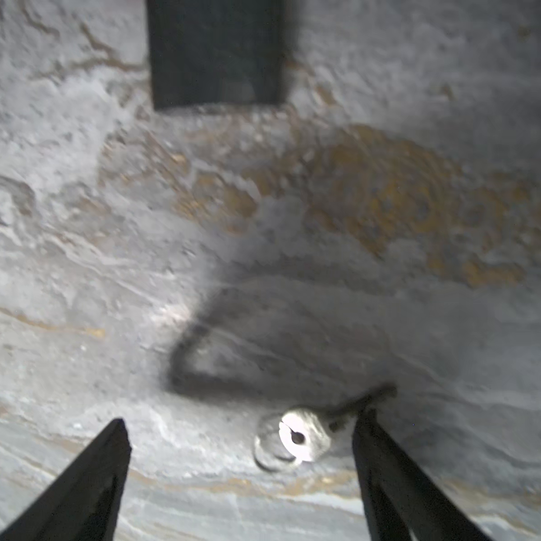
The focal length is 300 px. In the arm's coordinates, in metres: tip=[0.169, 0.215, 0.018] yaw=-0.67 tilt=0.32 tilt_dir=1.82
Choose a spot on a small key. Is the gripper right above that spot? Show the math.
Small key: pixel (309, 427)
Going straight down, the gripper lands at: (246, 410)
Error right in the image ≈ 0.022 m
Error up in the image ≈ 0.000 m
Image right, in the arm's axes = (cos(yaw), sin(yaw)) = (cos(-0.67), sin(-0.67)) = (0.784, -0.621)
Image up, in the arm's axes = (-sin(yaw), cos(yaw)) = (0.621, 0.784)
Move = error right · image right + error up · image up = 0.022 · (0.784, -0.621) + 0.000 · (0.621, 0.784) = (0.017, -0.014) m
New position = tip + move = (0.169, 0.215) + (0.017, -0.014) = (0.186, 0.201) m
Length of the move = √(0.017² + (-0.014)²) = 0.022 m
Lined up (within 0.02 m)? 0.022 ≥ 0.02, so no
